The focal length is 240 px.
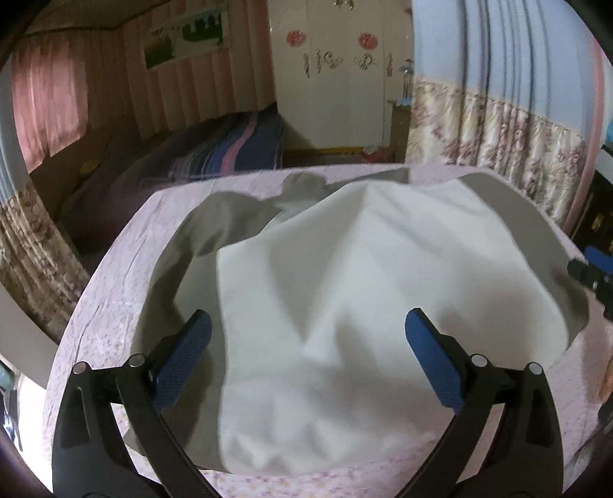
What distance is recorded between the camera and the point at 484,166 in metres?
0.562

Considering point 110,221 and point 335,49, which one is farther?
point 335,49

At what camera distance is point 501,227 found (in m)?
0.237

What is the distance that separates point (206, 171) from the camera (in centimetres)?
124.9

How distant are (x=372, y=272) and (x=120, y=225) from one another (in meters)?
1.884

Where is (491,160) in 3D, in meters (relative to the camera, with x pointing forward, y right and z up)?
(0.541, 0.577, 0.267)

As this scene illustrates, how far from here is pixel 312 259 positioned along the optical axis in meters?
0.221

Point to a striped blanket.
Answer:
(238, 153)

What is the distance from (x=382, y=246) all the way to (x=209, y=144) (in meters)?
1.718

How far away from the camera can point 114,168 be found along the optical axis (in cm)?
162.5

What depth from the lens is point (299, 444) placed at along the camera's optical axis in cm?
13.4

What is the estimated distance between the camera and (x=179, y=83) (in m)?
2.283

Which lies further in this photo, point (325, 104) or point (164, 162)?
point (325, 104)

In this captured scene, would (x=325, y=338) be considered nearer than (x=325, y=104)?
Yes

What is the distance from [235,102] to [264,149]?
1.973m

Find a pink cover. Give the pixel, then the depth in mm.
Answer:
(114, 306), 260 mm

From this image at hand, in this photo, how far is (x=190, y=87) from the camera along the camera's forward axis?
2.361m

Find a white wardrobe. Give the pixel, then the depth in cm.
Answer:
[337, 77], 206.1 cm

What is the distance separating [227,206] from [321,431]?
0.791ft

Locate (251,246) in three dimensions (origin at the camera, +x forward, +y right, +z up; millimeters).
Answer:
(201, -48, 0)
